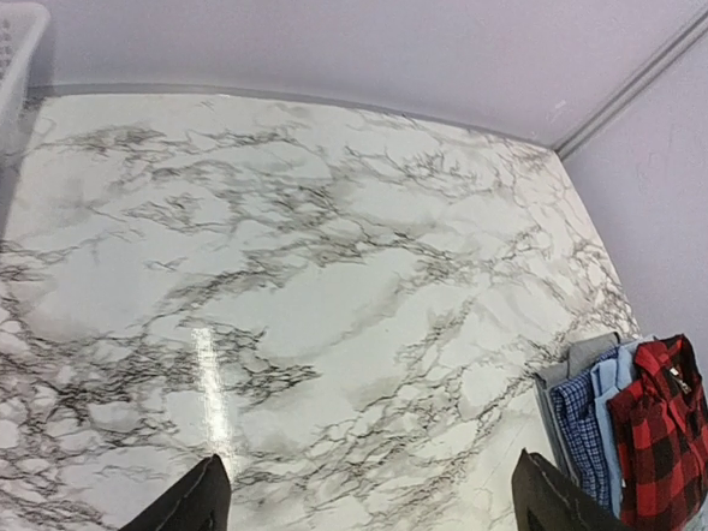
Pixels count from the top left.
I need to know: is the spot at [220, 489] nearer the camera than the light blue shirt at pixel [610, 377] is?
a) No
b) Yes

b) Yes

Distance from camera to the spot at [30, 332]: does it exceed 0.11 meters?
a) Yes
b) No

a) Yes

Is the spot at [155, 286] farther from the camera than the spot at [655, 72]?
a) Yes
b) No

b) No

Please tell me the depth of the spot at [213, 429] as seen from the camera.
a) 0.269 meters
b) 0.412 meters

a) 0.269 meters

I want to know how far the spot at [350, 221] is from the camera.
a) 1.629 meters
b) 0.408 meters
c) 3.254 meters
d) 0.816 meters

b) 0.408 meters

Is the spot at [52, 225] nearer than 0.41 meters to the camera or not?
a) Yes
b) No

a) Yes

